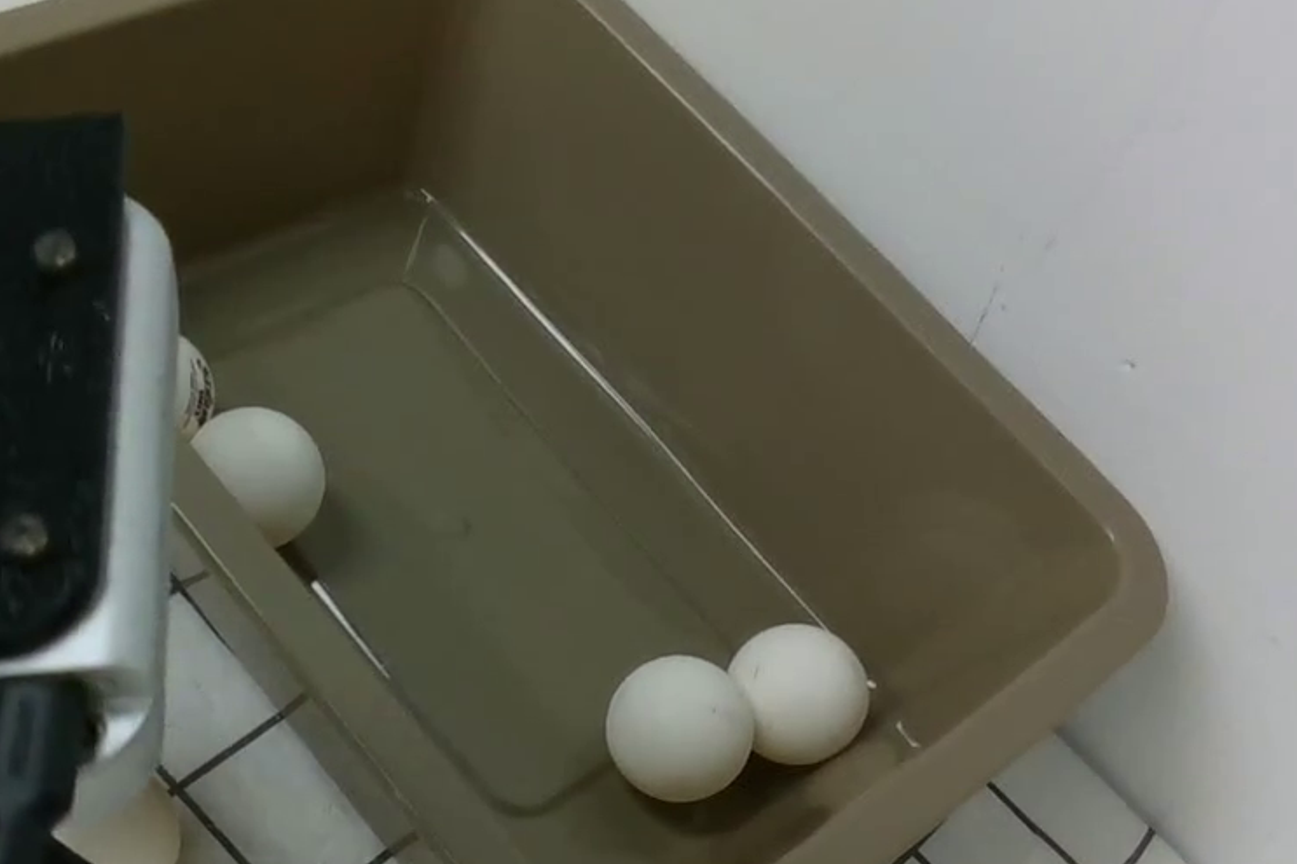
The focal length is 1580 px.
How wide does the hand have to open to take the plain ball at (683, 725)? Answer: approximately 3.8cm
